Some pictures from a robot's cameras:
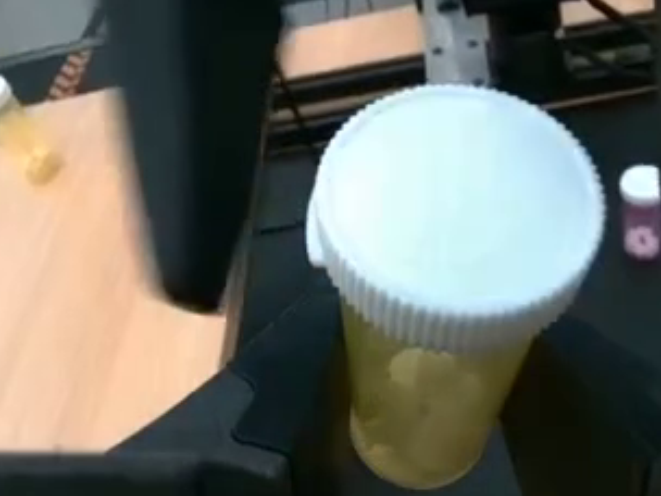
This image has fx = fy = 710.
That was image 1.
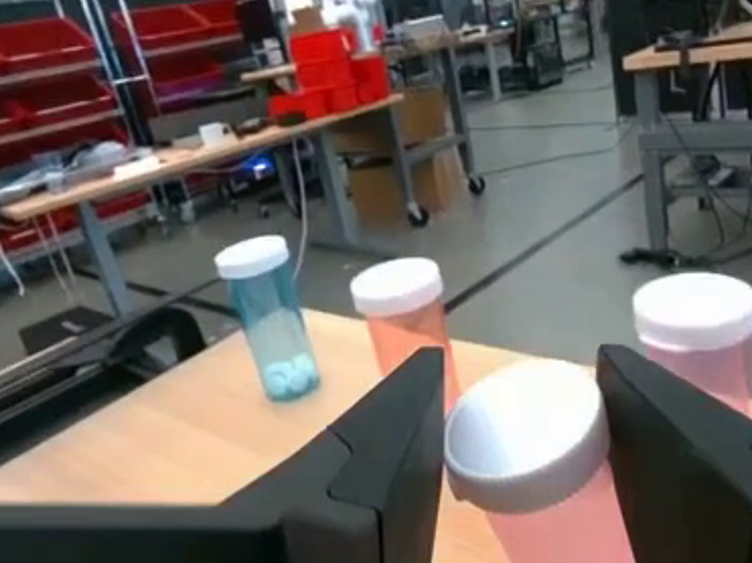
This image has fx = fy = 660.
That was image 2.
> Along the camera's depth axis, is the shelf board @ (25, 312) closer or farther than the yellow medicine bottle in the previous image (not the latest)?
farther
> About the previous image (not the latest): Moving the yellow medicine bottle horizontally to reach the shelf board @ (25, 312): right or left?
left
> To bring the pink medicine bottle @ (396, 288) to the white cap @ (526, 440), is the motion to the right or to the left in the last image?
right
